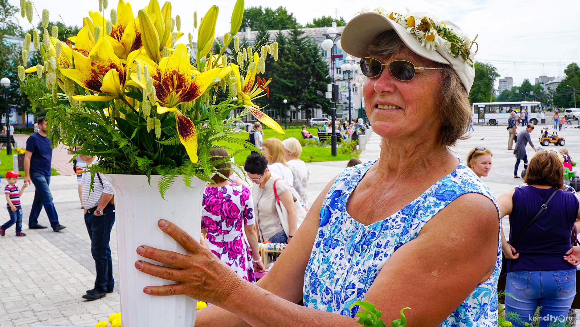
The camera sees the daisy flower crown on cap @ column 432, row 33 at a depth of 1.22 metres.
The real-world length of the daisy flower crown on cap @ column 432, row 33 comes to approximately 0.22 metres.
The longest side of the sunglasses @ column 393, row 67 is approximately 0.15 metres.
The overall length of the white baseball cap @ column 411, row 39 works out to 0.24 metres.
